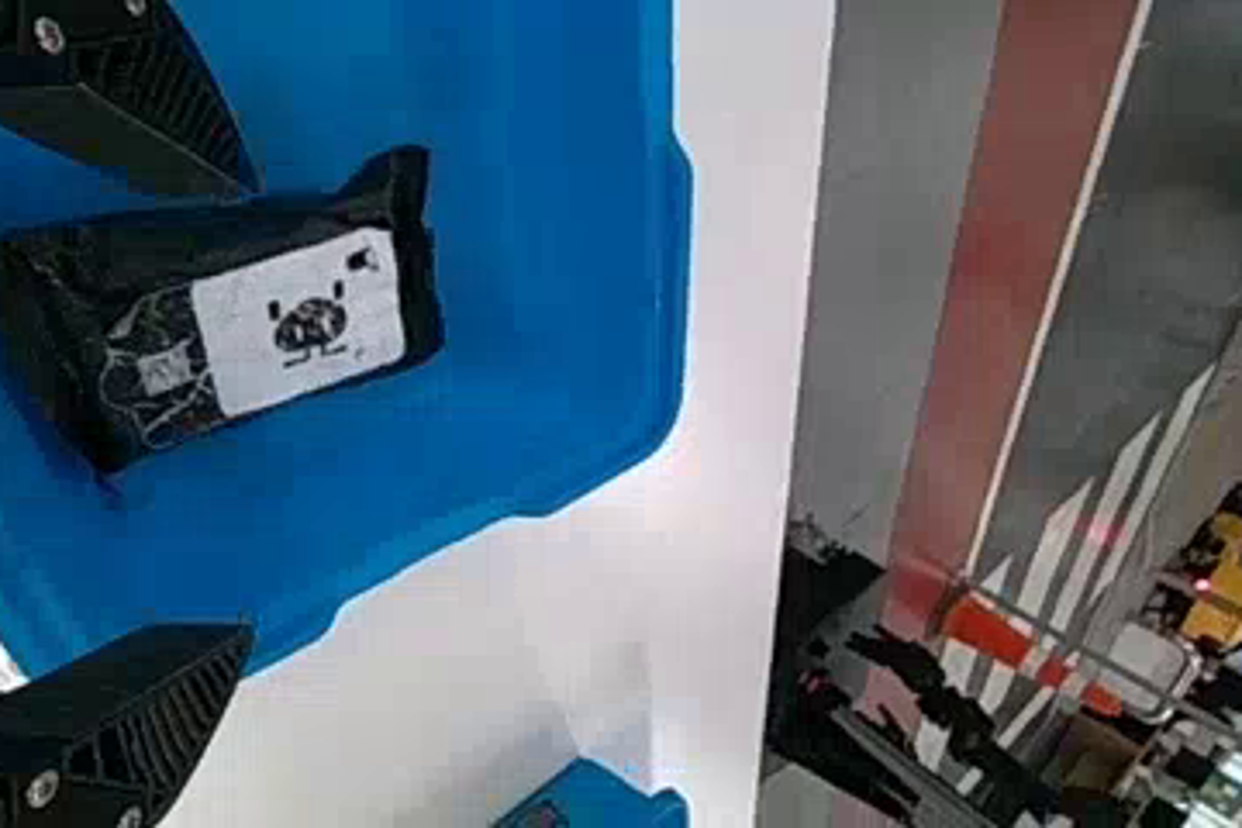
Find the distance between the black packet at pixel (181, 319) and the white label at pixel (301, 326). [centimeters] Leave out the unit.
3.6
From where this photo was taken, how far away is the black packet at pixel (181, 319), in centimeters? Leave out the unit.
21.6
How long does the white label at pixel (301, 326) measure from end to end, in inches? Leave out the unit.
2.5
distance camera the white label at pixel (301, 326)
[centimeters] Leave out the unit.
23.9
